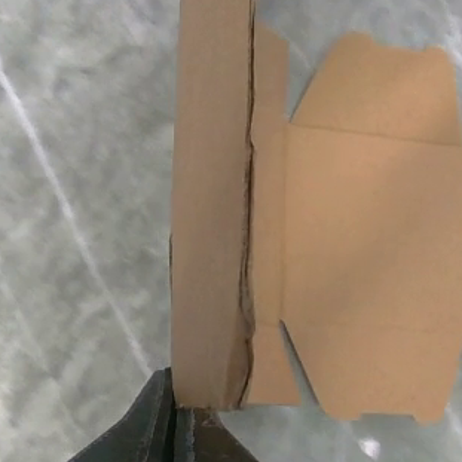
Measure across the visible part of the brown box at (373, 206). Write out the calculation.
Real span: about 19.2 cm
Edges: (366, 411), (379, 45)
Span in the image = sqrt((379 - 366)^2 + (411 - 45)^2) = 366 px
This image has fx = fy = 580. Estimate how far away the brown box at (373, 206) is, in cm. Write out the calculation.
Depth = focal length * real span / span in the image = 580 * 19.2 / 366 = 30.4 cm
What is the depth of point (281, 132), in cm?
29.1
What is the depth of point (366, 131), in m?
0.299
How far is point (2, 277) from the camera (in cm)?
26.2
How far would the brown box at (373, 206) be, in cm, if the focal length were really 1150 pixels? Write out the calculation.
Depth = focal length * real span / span in the image = 1150 * 19.2 / 366 = 60.3 cm
